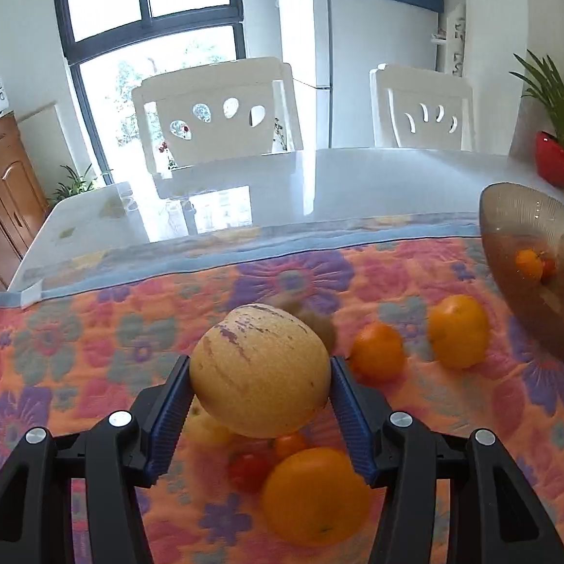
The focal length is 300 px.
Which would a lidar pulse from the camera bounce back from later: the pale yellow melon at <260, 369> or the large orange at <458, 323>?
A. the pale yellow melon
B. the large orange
B
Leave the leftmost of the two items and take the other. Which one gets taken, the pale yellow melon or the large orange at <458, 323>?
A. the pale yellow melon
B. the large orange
B
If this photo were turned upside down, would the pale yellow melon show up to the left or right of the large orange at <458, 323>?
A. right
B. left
A
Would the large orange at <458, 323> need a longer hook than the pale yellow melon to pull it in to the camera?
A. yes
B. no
A
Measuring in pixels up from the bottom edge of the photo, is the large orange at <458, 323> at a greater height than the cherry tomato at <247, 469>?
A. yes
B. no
A
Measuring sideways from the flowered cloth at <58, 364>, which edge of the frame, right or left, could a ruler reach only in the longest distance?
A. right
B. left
A
